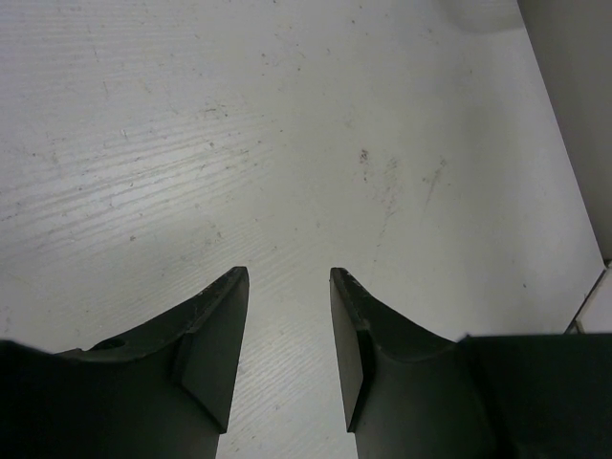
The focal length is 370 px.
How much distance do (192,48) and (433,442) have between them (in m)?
0.222

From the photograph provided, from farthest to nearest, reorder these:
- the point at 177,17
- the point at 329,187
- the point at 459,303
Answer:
the point at 459,303 > the point at 329,187 > the point at 177,17

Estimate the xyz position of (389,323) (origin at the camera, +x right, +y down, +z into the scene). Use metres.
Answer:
(0.021, 0.021, 0.088)

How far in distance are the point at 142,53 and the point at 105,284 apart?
12.0 centimetres

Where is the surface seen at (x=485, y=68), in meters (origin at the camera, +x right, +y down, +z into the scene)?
(0.202, -0.181, 0.400)

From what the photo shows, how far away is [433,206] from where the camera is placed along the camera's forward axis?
0.314 meters

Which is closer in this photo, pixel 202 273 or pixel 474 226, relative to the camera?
pixel 202 273

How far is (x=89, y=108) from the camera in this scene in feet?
0.573

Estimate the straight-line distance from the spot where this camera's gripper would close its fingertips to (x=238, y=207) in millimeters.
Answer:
76

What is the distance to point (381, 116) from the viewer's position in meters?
0.292

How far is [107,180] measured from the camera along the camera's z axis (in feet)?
0.574

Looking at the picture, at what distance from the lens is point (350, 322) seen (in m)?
0.096

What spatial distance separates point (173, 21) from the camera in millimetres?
204

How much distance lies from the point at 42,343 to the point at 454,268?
0.292 m

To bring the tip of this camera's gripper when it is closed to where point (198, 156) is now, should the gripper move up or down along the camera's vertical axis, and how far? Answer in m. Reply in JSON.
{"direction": "up", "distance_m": 0.059}

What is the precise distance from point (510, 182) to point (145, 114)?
14.50 inches

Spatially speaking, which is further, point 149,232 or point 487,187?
point 487,187

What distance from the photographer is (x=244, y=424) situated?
19.6cm

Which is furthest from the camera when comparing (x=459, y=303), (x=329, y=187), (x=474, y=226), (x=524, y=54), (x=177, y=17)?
(x=524, y=54)

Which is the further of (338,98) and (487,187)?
(487,187)

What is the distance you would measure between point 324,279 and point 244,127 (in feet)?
0.347

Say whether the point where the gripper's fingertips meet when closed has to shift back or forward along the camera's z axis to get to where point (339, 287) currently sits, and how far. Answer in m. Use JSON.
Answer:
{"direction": "back", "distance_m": 0.028}

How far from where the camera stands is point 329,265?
0.243 metres

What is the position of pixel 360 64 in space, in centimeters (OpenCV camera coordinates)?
(4.7, -13.2, 28.7)

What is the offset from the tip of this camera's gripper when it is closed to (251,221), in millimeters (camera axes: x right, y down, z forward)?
(-23, -24, 65)

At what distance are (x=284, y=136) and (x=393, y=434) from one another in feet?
0.654

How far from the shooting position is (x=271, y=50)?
0.240 meters
